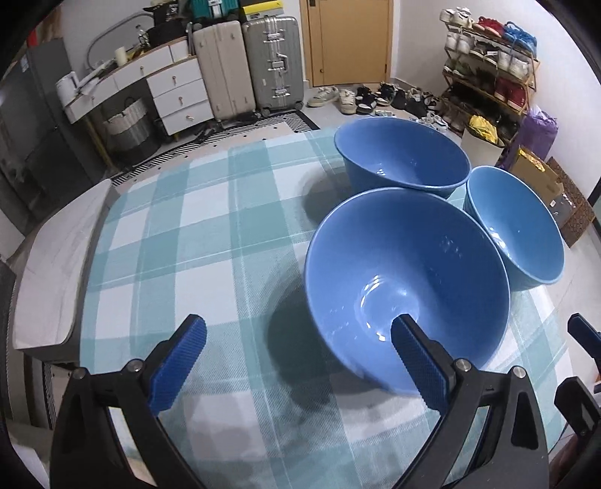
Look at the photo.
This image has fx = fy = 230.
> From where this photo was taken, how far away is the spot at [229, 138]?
Looks like 1270 mm.
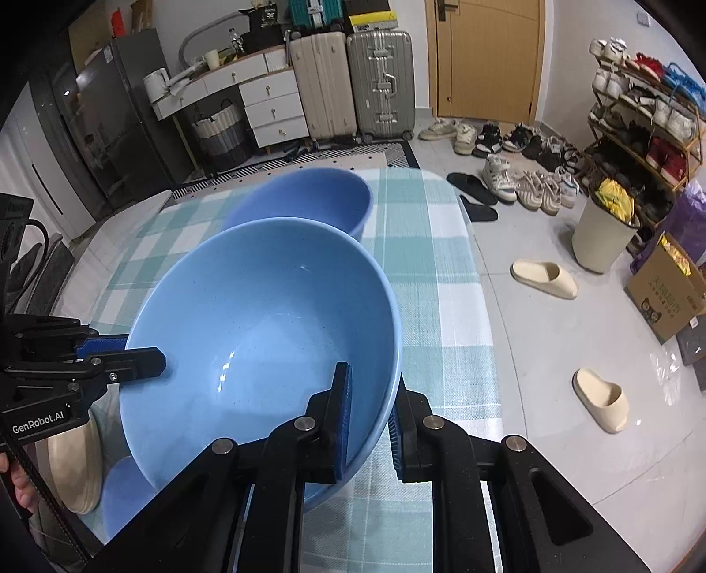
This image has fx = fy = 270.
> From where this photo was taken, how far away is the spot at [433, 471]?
Looks like 64 mm.
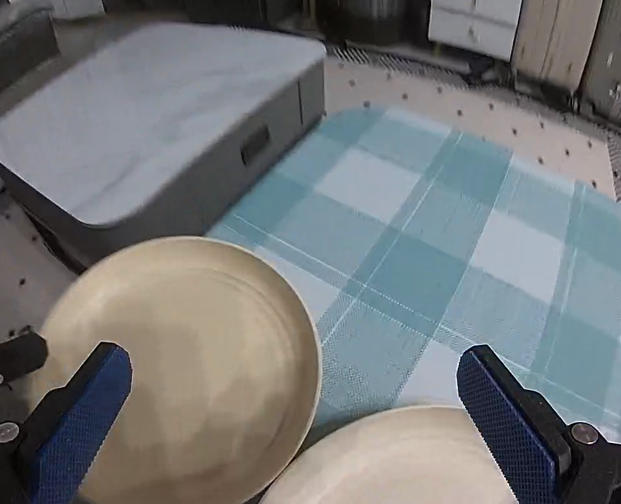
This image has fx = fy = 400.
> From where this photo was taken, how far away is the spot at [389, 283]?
Looks like 293 mm.
